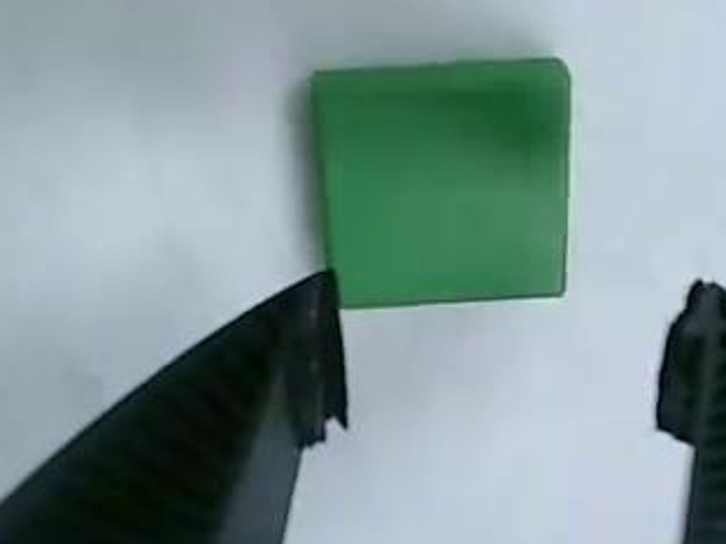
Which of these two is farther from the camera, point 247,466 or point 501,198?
point 501,198

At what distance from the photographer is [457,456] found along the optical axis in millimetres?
179

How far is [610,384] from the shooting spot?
0.173m

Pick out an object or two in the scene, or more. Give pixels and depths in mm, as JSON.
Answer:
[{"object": "green square", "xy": [438, 184], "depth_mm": 149}]

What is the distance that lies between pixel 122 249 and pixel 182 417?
0.203 ft

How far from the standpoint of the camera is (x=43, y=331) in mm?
168

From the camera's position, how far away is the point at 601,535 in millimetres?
187

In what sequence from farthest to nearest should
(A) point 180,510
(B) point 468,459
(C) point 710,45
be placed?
(B) point 468,459 > (C) point 710,45 > (A) point 180,510

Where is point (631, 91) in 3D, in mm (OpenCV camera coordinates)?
(39, -26, 150)

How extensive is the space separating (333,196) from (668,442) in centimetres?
7.4

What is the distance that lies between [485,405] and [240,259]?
4.7cm

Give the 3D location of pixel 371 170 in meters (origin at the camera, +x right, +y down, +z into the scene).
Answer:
(0.001, -0.014, 0.148)

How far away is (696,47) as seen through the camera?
0.147 m

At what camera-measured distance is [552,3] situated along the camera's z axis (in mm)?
144

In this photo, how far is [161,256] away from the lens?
162mm

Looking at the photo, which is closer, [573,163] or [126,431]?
[126,431]

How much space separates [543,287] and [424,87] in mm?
36

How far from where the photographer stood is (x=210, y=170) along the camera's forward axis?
0.156 m
